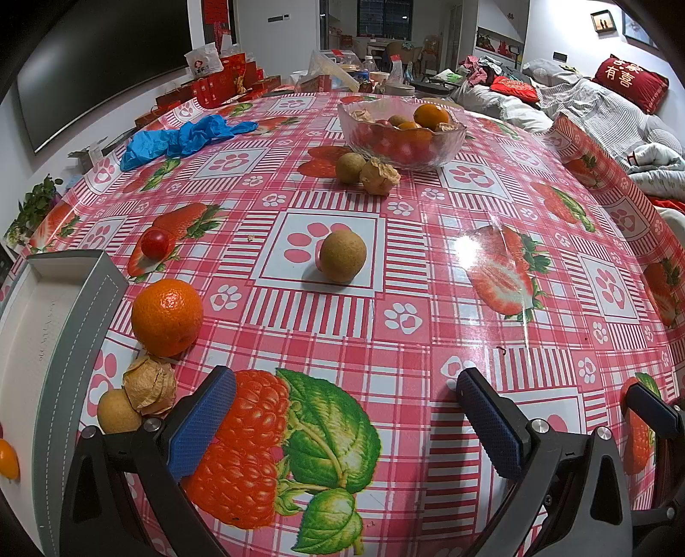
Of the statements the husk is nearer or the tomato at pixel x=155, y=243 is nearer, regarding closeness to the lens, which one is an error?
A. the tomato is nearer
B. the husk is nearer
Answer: A. the tomato is nearer
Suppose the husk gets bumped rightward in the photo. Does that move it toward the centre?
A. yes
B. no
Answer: A. yes
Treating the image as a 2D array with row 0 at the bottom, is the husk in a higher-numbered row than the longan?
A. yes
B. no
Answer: B. no
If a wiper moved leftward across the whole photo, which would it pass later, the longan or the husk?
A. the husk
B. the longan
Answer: A. the husk
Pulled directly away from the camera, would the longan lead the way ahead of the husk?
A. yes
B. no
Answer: A. yes
